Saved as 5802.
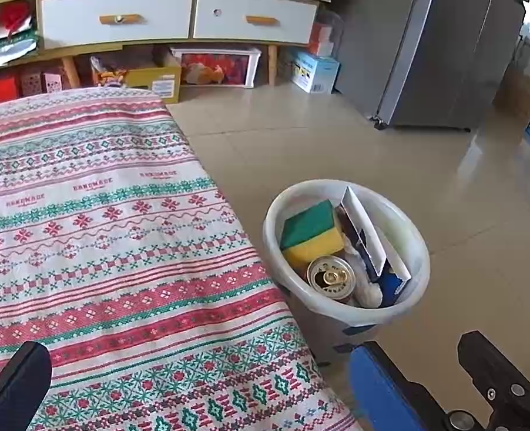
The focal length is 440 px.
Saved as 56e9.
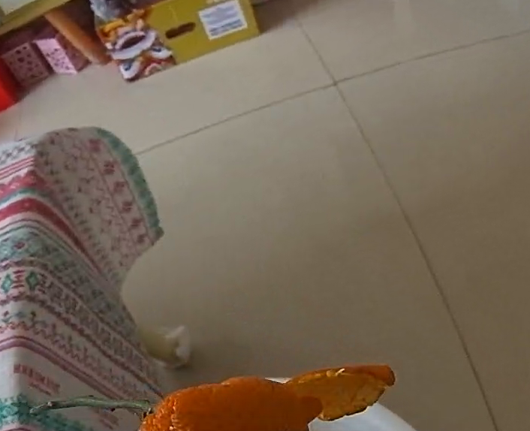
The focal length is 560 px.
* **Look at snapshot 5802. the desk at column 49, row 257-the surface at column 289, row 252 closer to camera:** the desk at column 49, row 257
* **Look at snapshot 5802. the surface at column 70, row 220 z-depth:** 0.284m
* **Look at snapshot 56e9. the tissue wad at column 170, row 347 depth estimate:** 0.580m
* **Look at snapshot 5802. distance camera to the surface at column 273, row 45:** 1.270m
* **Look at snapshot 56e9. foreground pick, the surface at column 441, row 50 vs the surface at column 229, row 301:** the surface at column 229, row 301
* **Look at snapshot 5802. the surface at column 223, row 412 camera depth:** 0.198m
